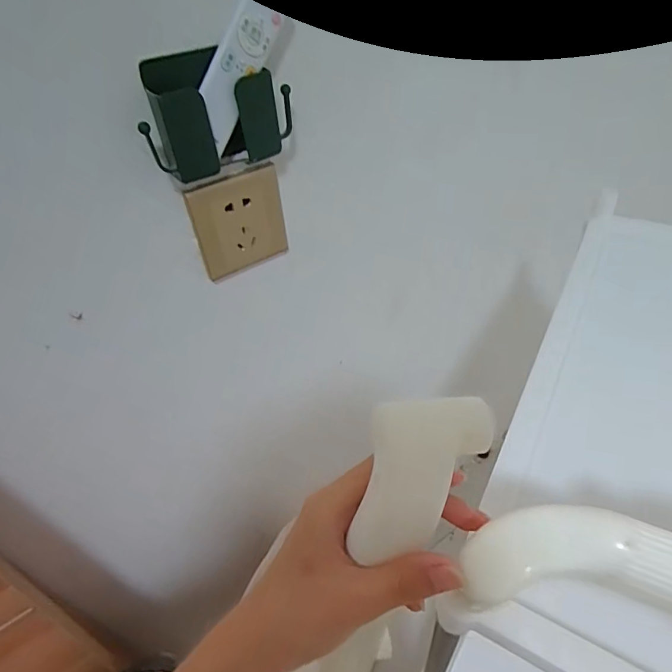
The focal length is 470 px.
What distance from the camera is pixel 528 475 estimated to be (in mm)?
317

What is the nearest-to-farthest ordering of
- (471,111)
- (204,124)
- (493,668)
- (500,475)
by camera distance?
(500,475) < (204,124) < (493,668) < (471,111)

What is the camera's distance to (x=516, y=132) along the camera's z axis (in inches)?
26.51

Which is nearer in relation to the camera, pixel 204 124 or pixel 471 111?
pixel 204 124

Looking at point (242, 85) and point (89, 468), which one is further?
point (89, 468)

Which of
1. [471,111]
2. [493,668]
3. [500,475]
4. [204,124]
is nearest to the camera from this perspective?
[500,475]

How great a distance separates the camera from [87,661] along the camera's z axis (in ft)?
1.615

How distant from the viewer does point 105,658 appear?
1.682 feet

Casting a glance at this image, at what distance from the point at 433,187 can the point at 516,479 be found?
0.461 meters

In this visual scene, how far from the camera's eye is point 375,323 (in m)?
0.659

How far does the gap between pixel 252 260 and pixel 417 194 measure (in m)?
0.298

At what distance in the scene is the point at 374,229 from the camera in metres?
0.642

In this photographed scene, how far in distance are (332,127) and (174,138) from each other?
9.97 inches

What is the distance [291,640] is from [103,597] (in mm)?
460

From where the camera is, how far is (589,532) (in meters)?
0.189

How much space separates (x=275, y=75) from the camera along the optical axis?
1.222ft

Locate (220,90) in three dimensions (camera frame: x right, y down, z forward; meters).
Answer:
(-0.085, -0.181, 0.347)

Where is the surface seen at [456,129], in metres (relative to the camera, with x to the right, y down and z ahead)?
(0.166, -0.284, 0.648)

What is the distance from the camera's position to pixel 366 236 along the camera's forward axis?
0.642 metres

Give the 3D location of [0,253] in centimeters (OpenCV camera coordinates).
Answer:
(-28.4, -7.0, 39.8)

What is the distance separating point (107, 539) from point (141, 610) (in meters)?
0.110

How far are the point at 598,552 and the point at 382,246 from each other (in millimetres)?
519
